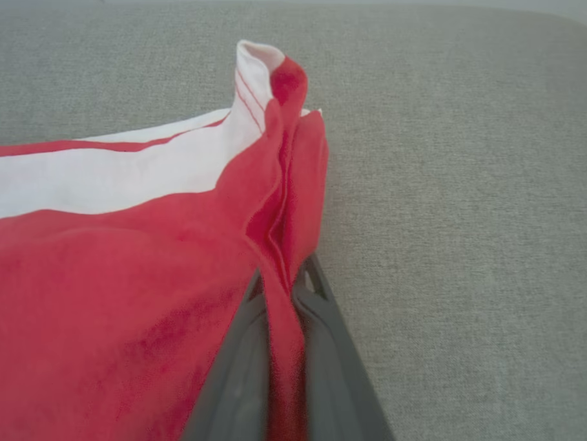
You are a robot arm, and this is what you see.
Taking depth into account, what's the distance between the point at (577,405) and the point at (553,374)?
=> 1.9 centimeters.
Give the depth of the point at (558,269) relative to the camera.
=> 16.3 centimeters.
the point at (577,405) vs the point at (489,172), which is further away
=> The point at (489,172).
Looking at this photo, is the point at (520,317) or the point at (322,31) farther from where the picture was taken?
=> The point at (322,31).
Please report the distance between the lens and the point at (361,74).
=> 21.3 centimeters.
What's the z-distance of the point at (553,374) from the camera?
=> 14.4 centimeters.
